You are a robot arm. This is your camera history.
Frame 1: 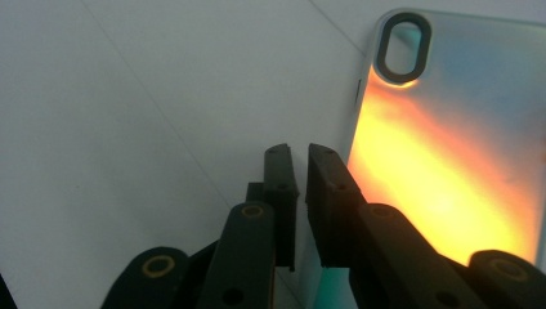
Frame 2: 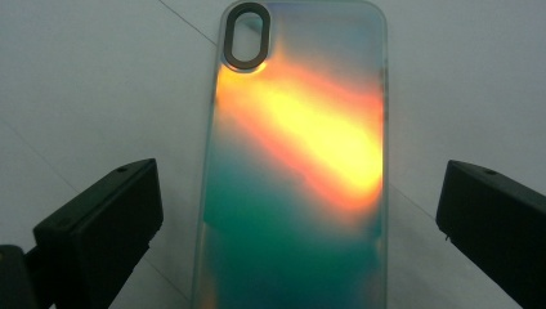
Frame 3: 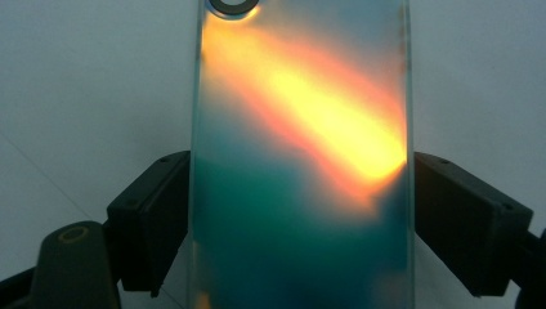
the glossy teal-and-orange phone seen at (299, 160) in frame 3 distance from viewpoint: 8.6 cm
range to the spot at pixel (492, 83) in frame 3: 10.2 cm
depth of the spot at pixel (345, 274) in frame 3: 8.2 cm
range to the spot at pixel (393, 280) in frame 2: 11.2 cm
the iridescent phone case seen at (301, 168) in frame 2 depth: 11.8 cm
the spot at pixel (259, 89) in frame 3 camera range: 8.8 cm
